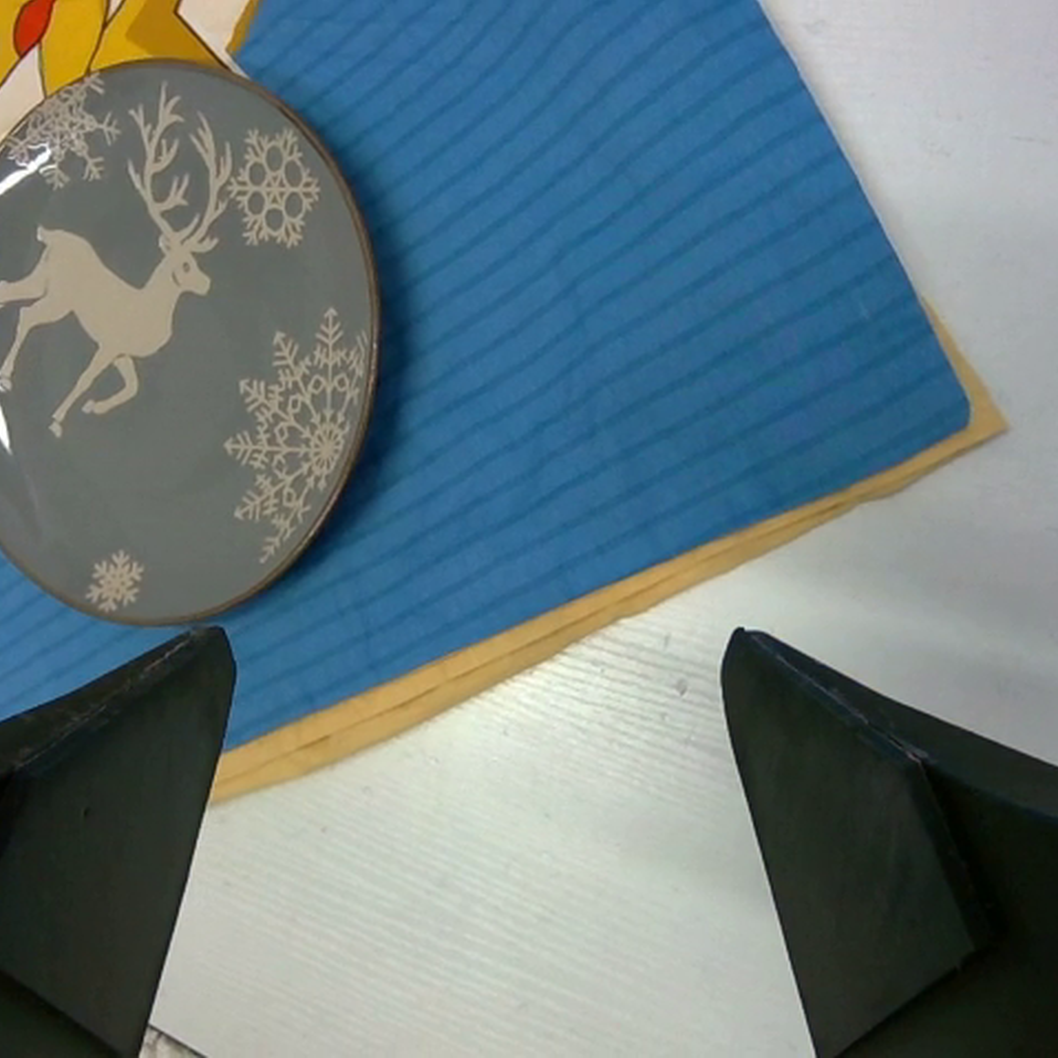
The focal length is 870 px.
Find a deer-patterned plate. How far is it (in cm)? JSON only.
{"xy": [157, 308], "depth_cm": 34.2}
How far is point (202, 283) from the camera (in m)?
0.334
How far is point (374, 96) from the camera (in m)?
0.309
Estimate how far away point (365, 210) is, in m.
0.312
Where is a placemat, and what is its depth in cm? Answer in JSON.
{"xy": [663, 352], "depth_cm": 27.4}
